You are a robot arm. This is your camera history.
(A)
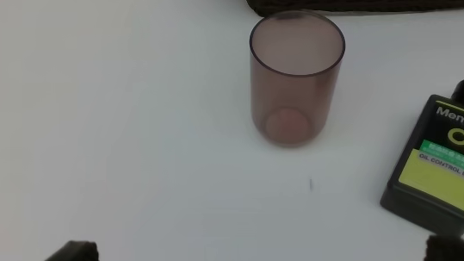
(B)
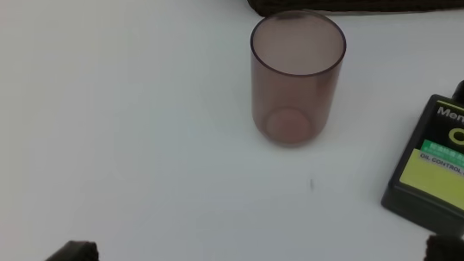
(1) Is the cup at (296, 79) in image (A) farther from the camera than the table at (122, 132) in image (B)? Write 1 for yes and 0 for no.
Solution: 0
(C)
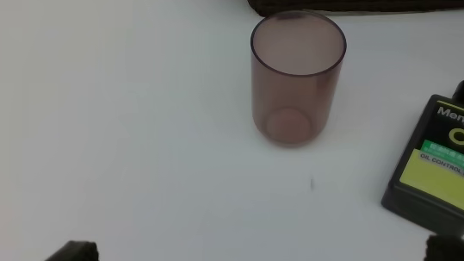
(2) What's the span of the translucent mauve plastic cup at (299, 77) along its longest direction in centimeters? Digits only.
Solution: 11.3
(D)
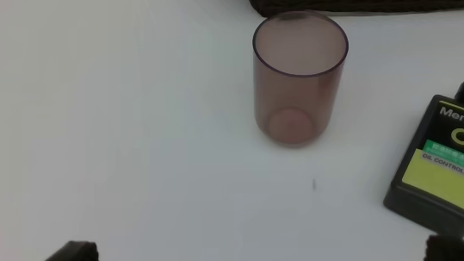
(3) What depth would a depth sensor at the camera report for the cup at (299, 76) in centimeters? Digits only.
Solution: 36.4
